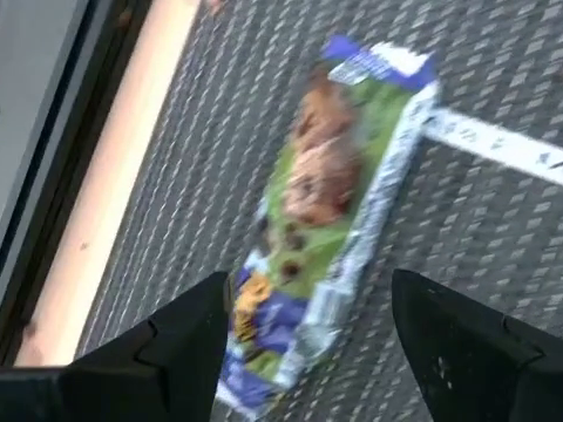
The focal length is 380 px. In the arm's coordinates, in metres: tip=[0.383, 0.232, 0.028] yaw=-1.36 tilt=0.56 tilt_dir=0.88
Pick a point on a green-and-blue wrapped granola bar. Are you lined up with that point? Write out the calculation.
Green-and-blue wrapped granola bar: at (329, 217)
Going straight down, the gripper lands at: (320, 277)
Gap right in the image: about 0.004 m
Gap up in the image: about 0.019 m
Image right, in the arm's axes = (cos(yaw), sin(yaw)) = (cos(-1.36), sin(-1.36)) = (0.209, -0.978)
Image up, in the arm's axes = (-sin(yaw), cos(yaw)) = (0.978, 0.209)
Move = gap right * image right + gap up * image up = 0.004 * (0.209, -0.978) + 0.019 * (0.978, 0.209) = (0.019, 0.000) m
Target = tip + move = (0.383, 0.232) + (0.019, 0.000) = (0.402, 0.232) m
Distance to move = sqrt(0.019^2 + 0.000^2) = 0.019 m
Lined up (within 0.02 m)? 0.019 < 0.02, so yes
